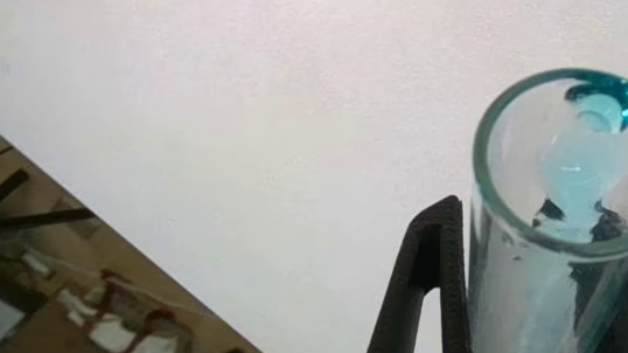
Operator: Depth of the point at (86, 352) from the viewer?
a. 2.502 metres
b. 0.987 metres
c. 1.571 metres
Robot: a.
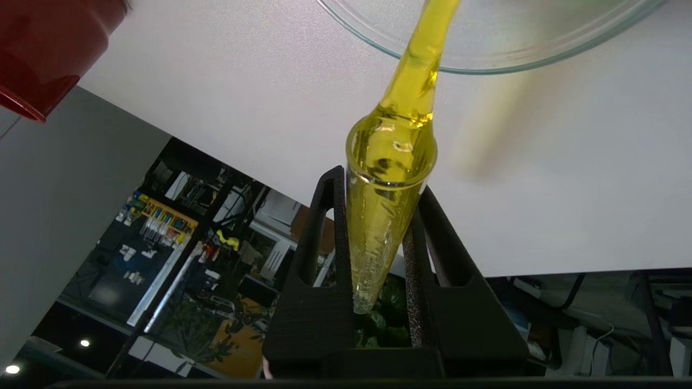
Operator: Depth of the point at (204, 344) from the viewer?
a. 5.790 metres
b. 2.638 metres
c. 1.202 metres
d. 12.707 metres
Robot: b.
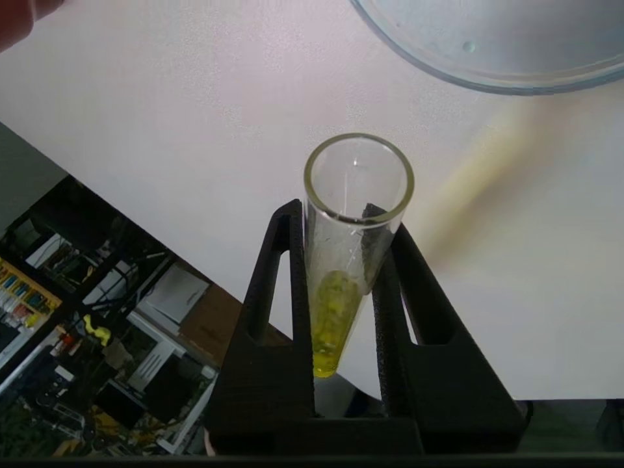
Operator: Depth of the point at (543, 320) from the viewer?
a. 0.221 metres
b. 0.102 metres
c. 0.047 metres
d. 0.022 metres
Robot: a.
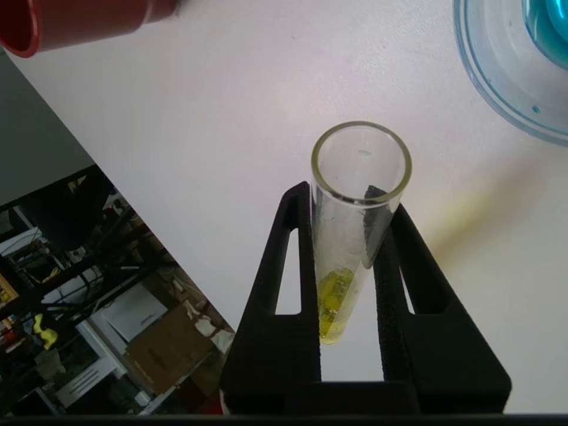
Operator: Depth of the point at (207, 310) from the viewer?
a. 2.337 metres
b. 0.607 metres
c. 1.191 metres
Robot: a.
